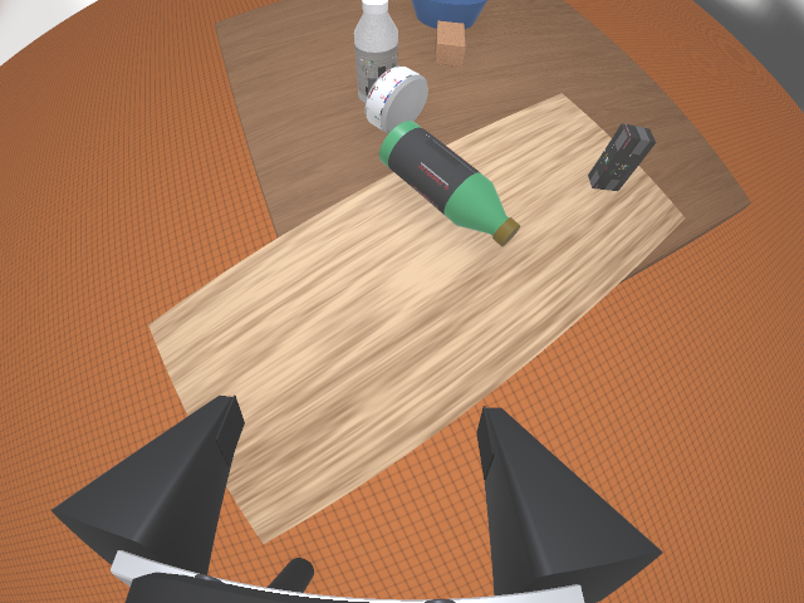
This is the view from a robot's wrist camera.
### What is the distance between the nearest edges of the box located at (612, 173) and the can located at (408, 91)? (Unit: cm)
23.0 cm.

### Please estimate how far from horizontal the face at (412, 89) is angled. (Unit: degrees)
89°.

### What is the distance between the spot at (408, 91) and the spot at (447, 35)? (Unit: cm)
18.9 cm.

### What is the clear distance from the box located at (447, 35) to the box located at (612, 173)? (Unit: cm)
25.7 cm.

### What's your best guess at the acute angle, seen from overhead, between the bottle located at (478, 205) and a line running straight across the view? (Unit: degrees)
46°.

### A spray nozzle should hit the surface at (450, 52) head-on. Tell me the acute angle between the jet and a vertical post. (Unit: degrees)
89°.

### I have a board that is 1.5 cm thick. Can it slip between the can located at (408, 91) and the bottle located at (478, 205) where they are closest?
Yes.

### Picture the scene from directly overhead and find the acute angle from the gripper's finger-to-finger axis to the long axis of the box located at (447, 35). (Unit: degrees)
87°.

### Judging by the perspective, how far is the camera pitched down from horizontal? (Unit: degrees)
70°.

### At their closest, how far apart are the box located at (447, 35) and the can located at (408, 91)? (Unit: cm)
10.7 cm.

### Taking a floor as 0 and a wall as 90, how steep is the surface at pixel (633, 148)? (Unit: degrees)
90°.

